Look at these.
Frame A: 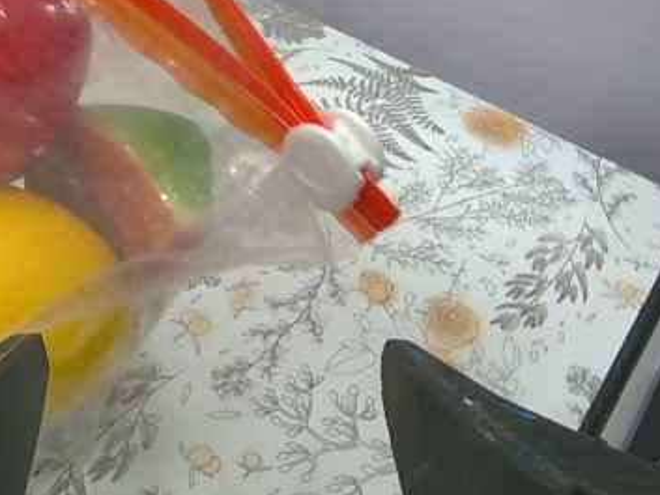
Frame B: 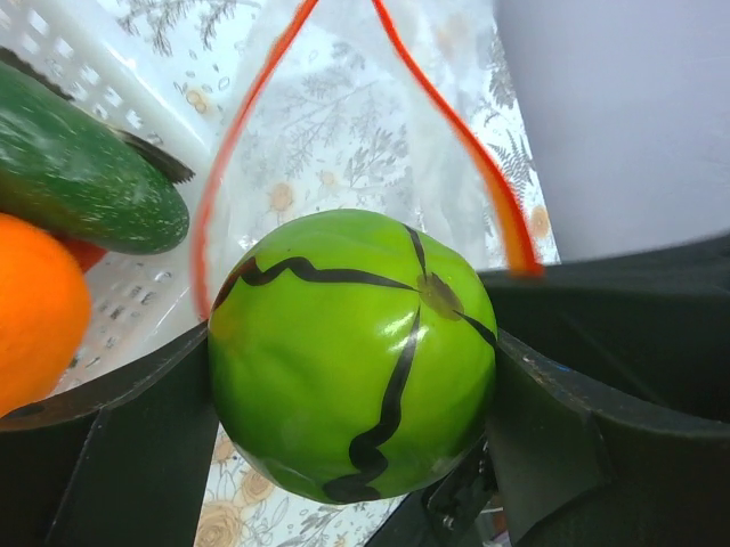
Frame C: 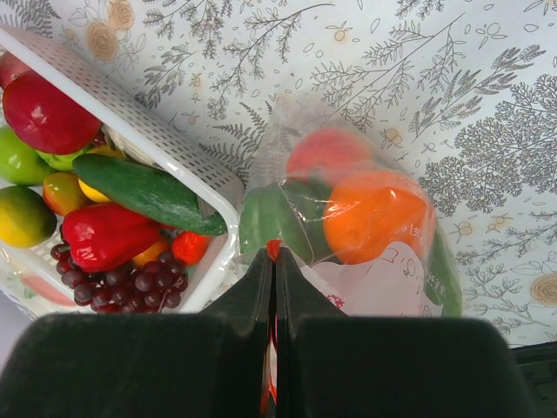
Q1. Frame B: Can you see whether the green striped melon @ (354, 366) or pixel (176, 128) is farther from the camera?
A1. Probably pixel (176, 128).

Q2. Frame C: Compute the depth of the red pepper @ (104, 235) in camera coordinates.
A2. The depth is 34.5 centimetres.

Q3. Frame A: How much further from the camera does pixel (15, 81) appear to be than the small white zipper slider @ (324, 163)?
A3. Around 4.8 centimetres deeper.

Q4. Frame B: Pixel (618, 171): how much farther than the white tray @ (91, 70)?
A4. Around 34.3 centimetres, I think.

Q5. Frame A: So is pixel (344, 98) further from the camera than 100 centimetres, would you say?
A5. No.

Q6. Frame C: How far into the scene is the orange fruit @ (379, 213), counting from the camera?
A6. Roughly 19.2 centimetres.

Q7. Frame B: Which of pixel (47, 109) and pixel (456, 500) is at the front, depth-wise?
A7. Pixel (47, 109) sits closer.

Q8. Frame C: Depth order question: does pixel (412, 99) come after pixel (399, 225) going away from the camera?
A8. Yes.

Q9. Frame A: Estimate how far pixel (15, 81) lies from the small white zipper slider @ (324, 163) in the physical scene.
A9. Close to 9.7 centimetres.

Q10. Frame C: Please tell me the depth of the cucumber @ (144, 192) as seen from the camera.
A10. 30.1 centimetres, roughly.

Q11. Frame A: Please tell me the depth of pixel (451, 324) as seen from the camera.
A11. It's about 36.3 centimetres away.

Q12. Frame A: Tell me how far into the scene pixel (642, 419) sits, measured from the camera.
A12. Its depth is about 34.3 centimetres.

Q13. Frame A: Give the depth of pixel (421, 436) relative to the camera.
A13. Estimated at 12.4 centimetres.

